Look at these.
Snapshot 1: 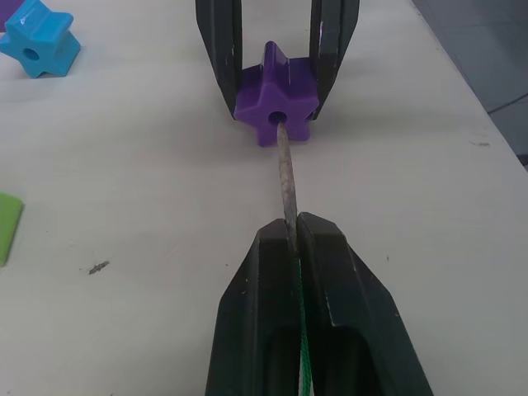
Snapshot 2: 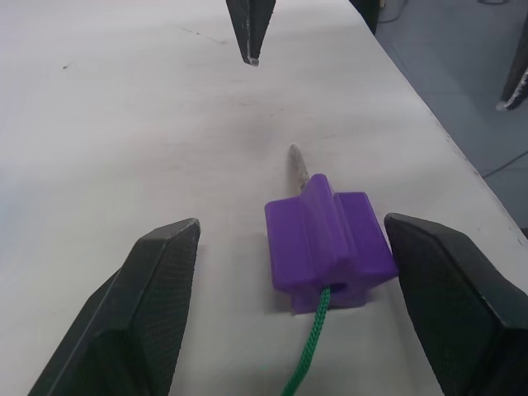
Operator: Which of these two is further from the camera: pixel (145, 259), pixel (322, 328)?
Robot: pixel (322, 328)
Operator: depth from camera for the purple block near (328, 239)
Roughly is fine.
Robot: roughly 8 cm
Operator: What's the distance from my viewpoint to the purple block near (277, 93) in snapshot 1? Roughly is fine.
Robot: roughly 12 cm
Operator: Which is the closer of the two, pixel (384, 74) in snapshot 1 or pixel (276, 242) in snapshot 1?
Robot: pixel (276, 242) in snapshot 1
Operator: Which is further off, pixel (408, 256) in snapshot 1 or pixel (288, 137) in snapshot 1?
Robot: pixel (288, 137) in snapshot 1
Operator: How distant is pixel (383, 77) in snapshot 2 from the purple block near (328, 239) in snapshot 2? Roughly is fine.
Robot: roughly 14 cm
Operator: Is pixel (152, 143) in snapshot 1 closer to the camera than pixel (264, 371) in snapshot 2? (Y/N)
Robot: N
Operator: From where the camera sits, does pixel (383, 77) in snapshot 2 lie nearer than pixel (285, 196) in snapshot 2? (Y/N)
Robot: N
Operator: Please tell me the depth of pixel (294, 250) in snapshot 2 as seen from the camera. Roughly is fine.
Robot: roughly 9 cm
